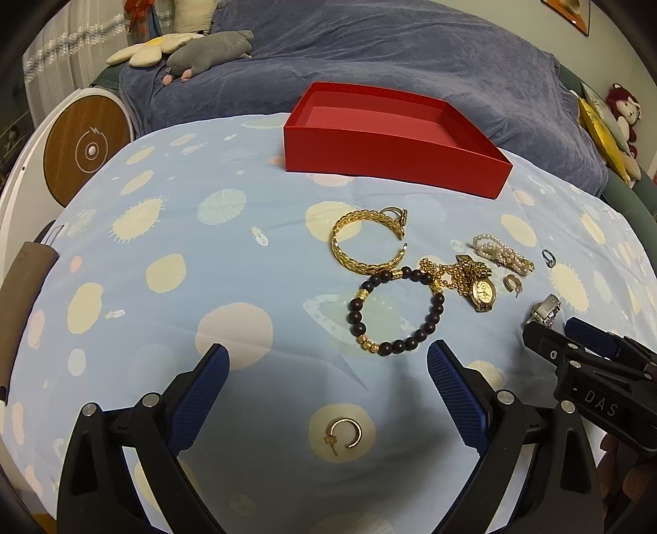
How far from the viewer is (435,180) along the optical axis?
23.3 centimetres

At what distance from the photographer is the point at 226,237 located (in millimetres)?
186

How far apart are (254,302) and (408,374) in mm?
102

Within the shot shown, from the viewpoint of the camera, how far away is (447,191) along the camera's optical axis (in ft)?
0.78

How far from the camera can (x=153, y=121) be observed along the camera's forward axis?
702 mm

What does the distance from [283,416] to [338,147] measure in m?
0.22

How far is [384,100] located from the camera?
35.5 centimetres

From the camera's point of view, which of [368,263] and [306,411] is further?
[368,263]

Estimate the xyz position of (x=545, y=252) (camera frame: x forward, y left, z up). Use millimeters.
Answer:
(200, -230, 25)

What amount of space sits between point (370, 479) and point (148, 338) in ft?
0.51

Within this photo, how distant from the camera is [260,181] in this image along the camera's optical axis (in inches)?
9.05

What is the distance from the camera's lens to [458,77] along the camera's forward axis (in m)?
0.75

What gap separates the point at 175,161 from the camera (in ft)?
0.86

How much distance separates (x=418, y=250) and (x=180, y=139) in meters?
0.38

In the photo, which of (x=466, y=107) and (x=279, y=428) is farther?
(x=466, y=107)

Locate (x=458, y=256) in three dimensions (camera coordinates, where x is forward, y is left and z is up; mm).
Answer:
(185, -102, 16)

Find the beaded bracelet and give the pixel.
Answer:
(396,314)

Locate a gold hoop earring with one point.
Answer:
[345, 434]

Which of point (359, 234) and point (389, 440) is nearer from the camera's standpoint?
point (389, 440)
